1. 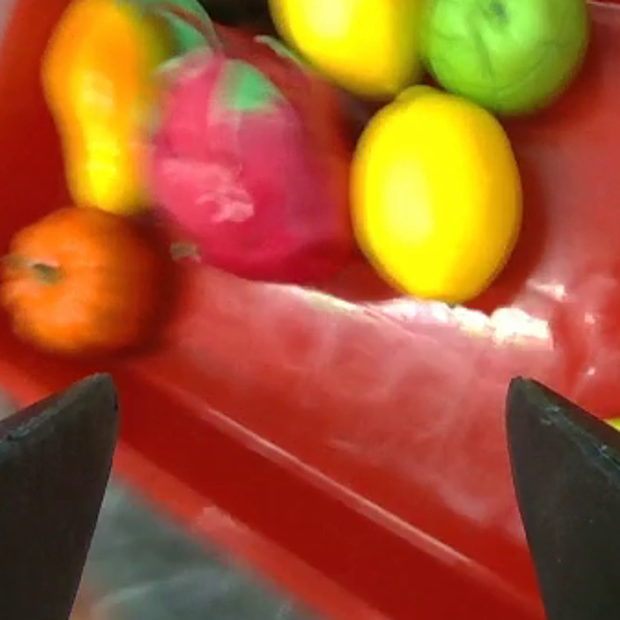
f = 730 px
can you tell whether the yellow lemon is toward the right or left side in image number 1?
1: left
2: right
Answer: 2
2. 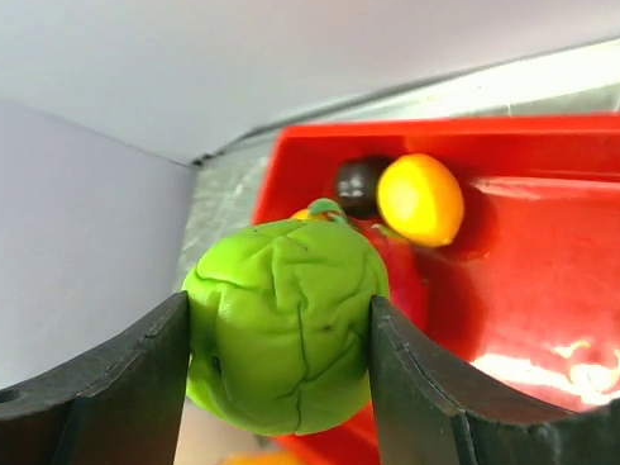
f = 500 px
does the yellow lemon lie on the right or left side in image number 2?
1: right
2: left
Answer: 1
